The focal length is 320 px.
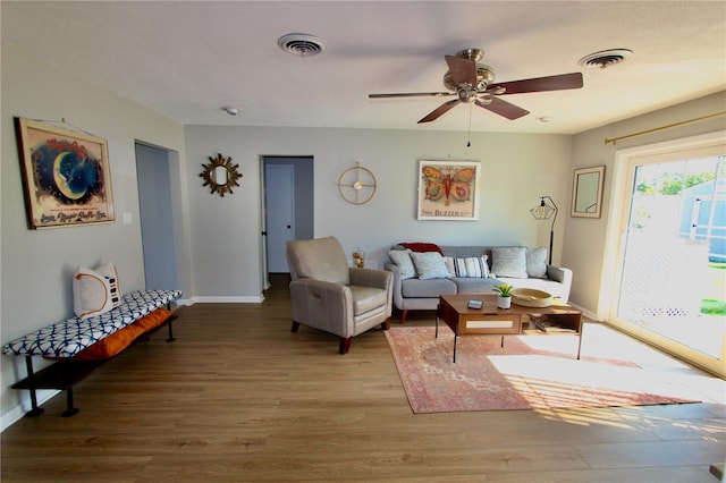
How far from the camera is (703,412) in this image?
2.09m

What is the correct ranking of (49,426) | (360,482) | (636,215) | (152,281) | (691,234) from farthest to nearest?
(152,281) > (636,215) > (691,234) > (49,426) > (360,482)

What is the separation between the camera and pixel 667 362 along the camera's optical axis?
278cm

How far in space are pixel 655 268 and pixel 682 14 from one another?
2592mm

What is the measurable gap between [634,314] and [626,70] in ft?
8.47

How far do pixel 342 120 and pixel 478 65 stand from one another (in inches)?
80.3

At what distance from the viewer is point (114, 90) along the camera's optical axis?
2.72 meters

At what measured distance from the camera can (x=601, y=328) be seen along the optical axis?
11.6 ft

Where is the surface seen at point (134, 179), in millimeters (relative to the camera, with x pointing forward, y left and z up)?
(3109, 2250, 609)

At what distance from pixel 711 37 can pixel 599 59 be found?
50 centimetres

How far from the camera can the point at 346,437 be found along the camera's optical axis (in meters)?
1.84

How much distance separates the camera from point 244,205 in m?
4.12

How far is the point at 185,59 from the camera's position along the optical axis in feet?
6.95

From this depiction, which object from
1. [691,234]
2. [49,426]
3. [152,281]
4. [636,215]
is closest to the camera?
[49,426]

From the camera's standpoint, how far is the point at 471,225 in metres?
4.37

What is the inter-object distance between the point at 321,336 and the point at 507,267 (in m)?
2.42

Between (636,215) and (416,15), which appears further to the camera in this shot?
(636,215)

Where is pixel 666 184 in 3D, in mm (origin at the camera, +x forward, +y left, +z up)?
(3105, -2984, 563)

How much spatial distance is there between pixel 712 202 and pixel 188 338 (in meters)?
4.92

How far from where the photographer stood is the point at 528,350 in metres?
2.92

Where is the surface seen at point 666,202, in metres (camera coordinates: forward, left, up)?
(3.10, -2.98, 0.38)

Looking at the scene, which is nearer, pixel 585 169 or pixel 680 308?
pixel 680 308

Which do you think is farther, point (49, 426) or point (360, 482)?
point (49, 426)
